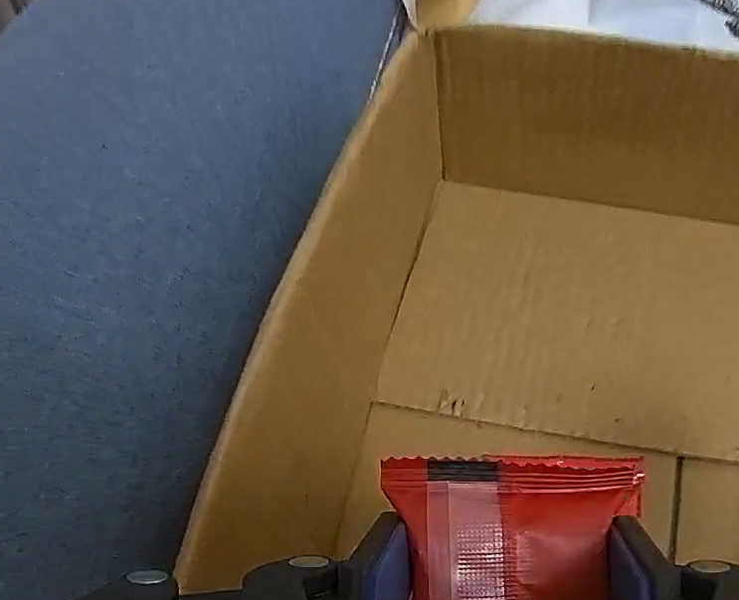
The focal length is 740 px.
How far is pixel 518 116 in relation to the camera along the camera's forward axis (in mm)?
338

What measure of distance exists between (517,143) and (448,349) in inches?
4.21

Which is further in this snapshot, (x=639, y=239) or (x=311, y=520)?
(x=639, y=239)

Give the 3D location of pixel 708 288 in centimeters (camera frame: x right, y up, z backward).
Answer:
(15.9, 0.7, -32.4)

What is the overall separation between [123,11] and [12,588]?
250 millimetres

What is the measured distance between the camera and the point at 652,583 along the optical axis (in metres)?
0.097

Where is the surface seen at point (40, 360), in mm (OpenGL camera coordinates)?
(-105, -17, -217)

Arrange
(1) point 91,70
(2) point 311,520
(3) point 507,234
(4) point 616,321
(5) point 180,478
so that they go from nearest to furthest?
(5) point 180,478, (2) point 311,520, (1) point 91,70, (4) point 616,321, (3) point 507,234

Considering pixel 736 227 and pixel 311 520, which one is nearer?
pixel 311 520

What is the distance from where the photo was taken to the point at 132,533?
209 mm

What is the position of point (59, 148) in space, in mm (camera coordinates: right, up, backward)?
(-120, 58, -263)

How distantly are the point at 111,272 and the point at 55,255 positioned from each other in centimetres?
2.2

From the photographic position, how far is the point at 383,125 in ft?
0.953

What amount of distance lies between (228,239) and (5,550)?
138 mm

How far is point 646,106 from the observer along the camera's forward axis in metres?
0.308

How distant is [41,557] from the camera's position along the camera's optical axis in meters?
0.189

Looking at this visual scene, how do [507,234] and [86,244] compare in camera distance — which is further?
[507,234]

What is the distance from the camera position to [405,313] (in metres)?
0.341

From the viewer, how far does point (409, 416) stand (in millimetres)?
312

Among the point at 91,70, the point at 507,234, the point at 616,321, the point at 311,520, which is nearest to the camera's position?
the point at 311,520

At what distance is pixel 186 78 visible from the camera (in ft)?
0.972

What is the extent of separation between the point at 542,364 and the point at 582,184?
10.0 centimetres

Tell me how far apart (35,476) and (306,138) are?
187 millimetres
